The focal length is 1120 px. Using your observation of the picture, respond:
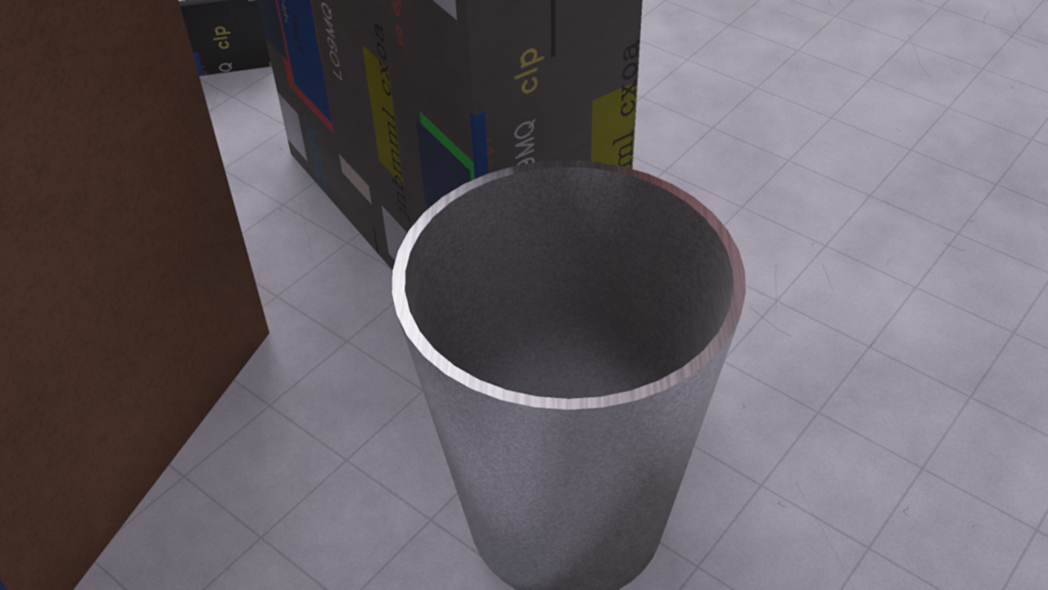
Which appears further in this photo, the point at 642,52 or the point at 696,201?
the point at 642,52

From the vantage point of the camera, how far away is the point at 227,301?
0.380 metres

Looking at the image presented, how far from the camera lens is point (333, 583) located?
0.341 metres

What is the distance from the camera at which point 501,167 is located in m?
0.329

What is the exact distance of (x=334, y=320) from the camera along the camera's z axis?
16.43 inches

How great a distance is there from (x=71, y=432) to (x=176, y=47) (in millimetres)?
114

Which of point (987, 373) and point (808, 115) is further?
point (808, 115)

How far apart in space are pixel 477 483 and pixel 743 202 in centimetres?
21.3

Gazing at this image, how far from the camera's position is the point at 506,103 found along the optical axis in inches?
12.39

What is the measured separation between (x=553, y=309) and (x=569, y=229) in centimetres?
3.0

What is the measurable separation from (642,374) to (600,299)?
0.027 meters

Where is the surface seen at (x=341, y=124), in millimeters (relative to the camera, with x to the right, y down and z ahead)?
(-67, -62, 410)

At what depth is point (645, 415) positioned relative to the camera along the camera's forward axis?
0.257 meters

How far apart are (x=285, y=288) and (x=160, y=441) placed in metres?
0.087

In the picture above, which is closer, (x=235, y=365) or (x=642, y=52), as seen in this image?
(x=235, y=365)

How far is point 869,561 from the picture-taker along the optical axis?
0.341 metres

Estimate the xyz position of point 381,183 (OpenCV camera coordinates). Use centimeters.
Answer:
(-5.1, -4.0, 40.1)

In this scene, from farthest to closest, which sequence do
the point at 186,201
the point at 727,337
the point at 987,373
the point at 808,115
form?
the point at 808,115 > the point at 987,373 > the point at 186,201 > the point at 727,337

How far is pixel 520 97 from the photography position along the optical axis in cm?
31.6

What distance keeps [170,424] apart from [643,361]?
0.514ft

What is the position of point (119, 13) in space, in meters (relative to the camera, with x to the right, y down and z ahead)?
(-0.106, -0.074, 0.294)

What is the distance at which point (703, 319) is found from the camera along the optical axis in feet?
0.987

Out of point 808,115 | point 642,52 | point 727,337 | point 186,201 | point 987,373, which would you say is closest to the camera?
point 727,337
